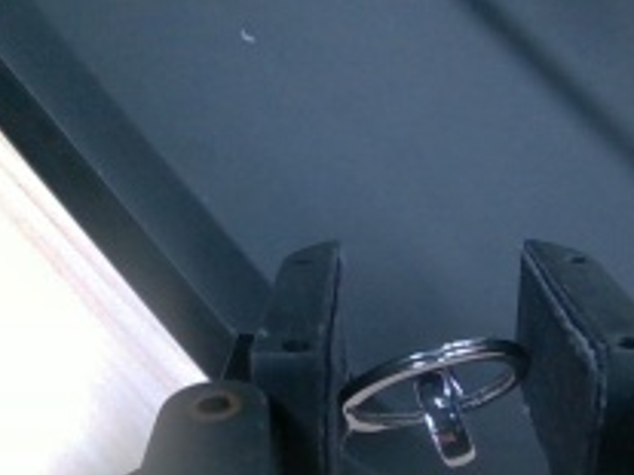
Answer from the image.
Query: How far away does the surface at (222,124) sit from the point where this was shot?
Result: about 7.2 inches
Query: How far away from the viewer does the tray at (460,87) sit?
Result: about 6.9 inches
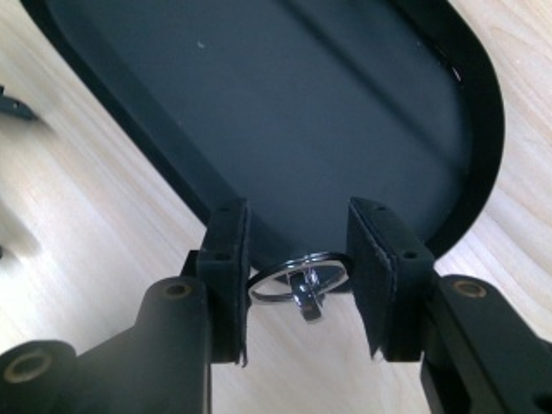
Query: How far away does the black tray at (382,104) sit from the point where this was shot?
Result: about 8.0 inches
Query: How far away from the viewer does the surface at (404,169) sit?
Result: about 8.1 inches
